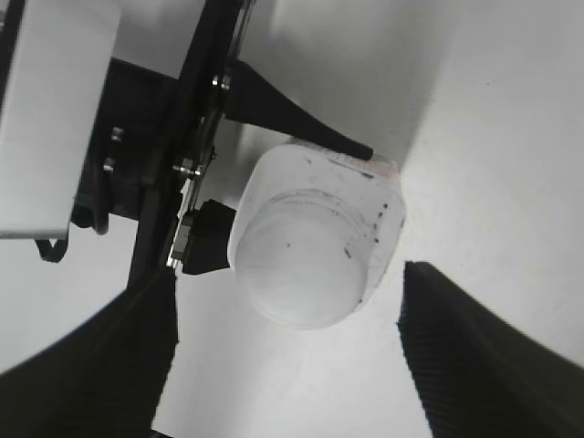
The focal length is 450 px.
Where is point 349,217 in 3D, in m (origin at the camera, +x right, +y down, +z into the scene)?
(0.016, 0.004, 0.130)

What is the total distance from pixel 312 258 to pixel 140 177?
0.243 feet

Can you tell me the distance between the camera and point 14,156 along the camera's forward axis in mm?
111

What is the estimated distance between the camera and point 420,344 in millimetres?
107

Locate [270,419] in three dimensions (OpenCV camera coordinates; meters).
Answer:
(-0.016, 0.146, 0.304)

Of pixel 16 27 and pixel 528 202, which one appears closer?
pixel 16 27

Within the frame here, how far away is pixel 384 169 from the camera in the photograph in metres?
0.172

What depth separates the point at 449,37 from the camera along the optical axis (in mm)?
208

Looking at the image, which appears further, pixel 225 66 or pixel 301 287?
pixel 225 66

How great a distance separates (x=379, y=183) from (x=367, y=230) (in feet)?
0.055

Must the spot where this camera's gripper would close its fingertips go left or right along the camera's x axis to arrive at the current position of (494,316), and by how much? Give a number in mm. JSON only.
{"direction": "right", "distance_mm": 41}

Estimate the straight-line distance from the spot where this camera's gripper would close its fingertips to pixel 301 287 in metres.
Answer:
0.007

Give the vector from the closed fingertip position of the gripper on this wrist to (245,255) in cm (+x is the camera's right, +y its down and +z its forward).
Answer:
(-1.3, -1.0, 0.8)

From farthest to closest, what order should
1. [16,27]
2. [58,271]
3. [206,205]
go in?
[58,271]
[206,205]
[16,27]

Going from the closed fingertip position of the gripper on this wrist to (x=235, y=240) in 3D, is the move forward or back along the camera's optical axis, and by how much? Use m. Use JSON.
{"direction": "forward", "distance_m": 0.034}

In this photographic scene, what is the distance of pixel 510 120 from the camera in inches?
8.38

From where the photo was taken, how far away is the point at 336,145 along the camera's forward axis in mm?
183

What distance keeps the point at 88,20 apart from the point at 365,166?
9.5cm

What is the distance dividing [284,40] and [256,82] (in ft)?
0.208

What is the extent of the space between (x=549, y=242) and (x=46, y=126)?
22.4 cm

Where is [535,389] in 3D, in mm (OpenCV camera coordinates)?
(35, 27, 66)

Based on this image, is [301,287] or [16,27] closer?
[16,27]

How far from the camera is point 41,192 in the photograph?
0.380 ft

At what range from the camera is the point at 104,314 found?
0.091m

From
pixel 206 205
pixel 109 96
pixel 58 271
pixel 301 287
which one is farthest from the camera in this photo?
pixel 58 271

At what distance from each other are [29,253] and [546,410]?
321 mm

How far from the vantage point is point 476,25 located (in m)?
0.204
